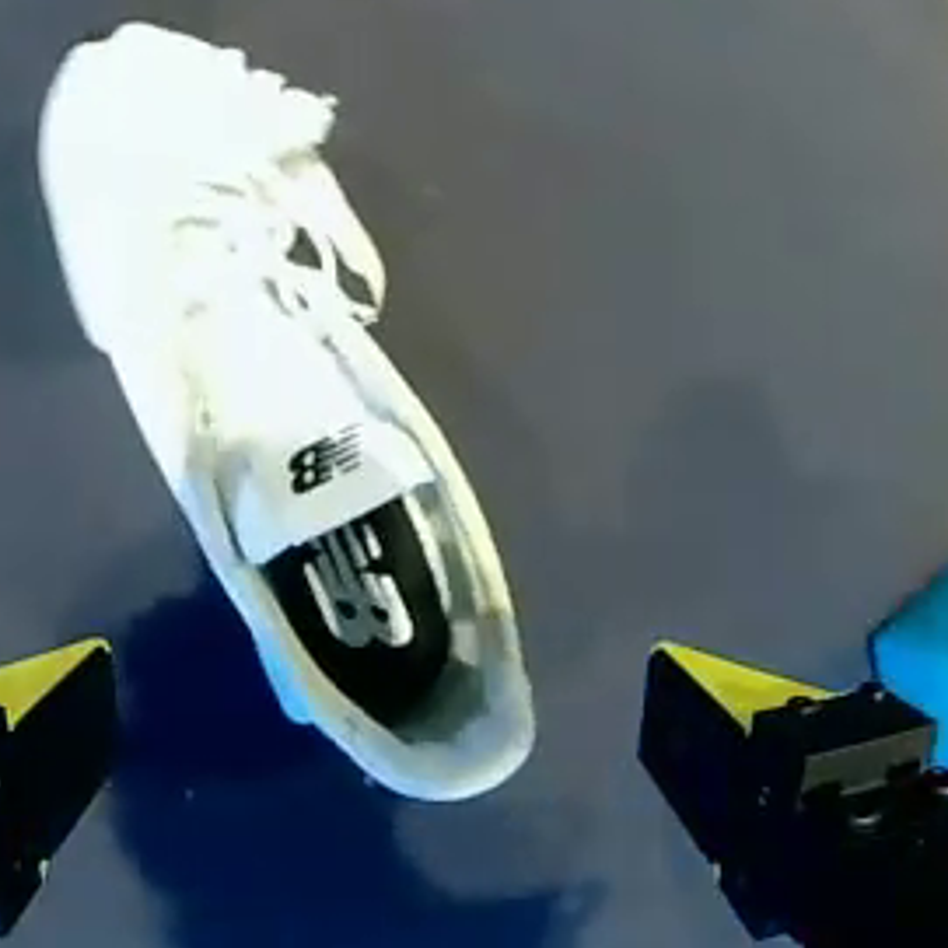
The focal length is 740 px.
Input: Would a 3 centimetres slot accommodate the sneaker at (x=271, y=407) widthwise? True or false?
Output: False.
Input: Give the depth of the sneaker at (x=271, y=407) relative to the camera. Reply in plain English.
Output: The z-distance from the camera to the sneaker at (x=271, y=407) is 19.1 centimetres.
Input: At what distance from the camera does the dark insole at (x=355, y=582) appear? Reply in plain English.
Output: From the lens, the dark insole at (x=355, y=582) is about 24.9 centimetres away.
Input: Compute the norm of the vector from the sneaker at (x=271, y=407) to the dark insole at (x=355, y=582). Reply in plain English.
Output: The Euclidean distance from the sneaker at (x=271, y=407) to the dark insole at (x=355, y=582) measures 8.7 centimetres.
